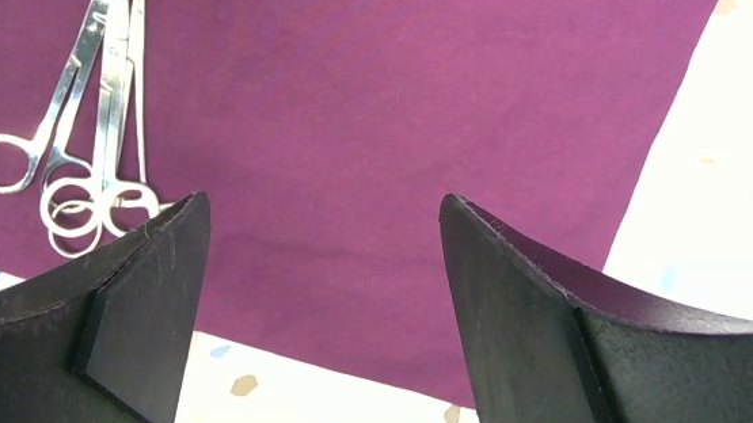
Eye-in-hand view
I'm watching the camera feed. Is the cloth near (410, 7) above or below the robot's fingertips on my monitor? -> Above.
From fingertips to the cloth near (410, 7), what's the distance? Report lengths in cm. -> 16.2 centimeters.
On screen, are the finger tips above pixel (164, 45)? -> No.
